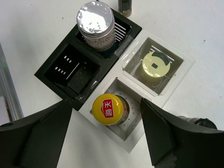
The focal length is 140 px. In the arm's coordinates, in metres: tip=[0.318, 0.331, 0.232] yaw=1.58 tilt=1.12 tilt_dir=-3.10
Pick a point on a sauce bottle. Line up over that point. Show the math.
Sauce bottle: pixel (108, 109)
Spot straight below the gripper: (106, 101)
Error right in the image ≈ 0.004 m
Error up in the image ≈ -0.009 m
Image right, in the arm's axes = (cos(yaw), sin(yaw)) = (cos(1.58), sin(1.58)) = (-0.009, 1.000)
Image up, in the arm's axes = (-sin(yaw), cos(yaw)) = (-1.000, -0.009)
Move = error right * image right + error up * image up = 0.004 * (-0.009, 1.000) + (-0.009) * (-1.000, -0.009) = (0.009, 0.004) m
New position = tip + move = (0.318, 0.331) + (0.009, 0.004) = (0.327, 0.335) m
Length of the move = sqrt(0.009^2 + 0.004^2) = 0.010 m
Lined up to begin with (within 0.02 m)? 0.010 < 0.02, so yes
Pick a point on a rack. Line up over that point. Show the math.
Rack: pixel (176, 78)
Spot straight below the gripper: (106, 101)
Error right in the image ≈ 0.108 m
Error up in the image ≈ 0.046 m
Image right, in the arm's axes = (cos(yaw), sin(yaw)) = (cos(1.58), sin(1.58)) = (-0.009, 1.000)
Image up, in the arm's axes = (-sin(yaw), cos(yaw)) = (-1.000, -0.009)
Move = error right * image right + error up * image up = 0.108 * (-0.009, 1.000) + 0.046 * (-1.000, -0.009) = (-0.047, 0.108) m
New position = tip + move = (0.318, 0.331) + (-0.047, 0.108) = (0.271, 0.439) m
Length of the move = sqrt((-0.047)^2 + 0.108^2) = 0.118 m
Lined up to begin with (within 0.02 m)? 0.118 >= 0.02, so no
